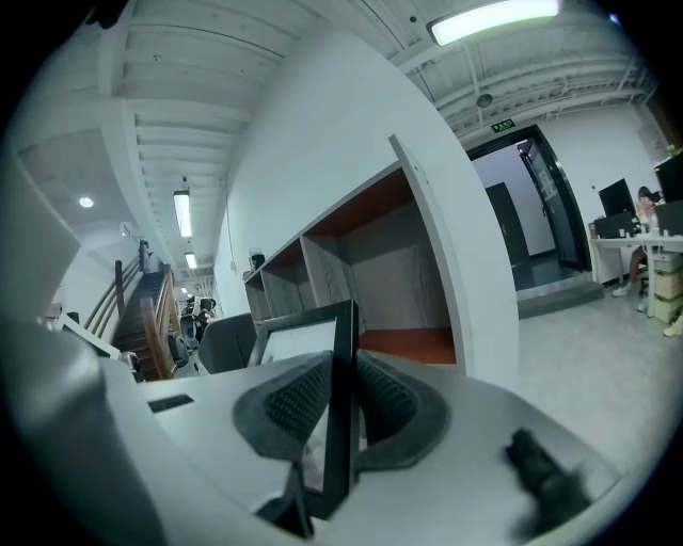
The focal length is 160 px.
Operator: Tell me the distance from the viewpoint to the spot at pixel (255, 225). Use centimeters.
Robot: 90.5
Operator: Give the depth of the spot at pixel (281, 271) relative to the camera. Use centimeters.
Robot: 60.9
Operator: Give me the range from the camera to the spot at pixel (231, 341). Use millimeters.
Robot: 731
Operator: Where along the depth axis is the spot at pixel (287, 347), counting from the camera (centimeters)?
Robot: 13.3
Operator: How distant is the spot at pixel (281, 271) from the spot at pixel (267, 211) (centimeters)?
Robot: 38.1
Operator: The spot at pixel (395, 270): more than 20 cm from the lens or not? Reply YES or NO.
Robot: YES
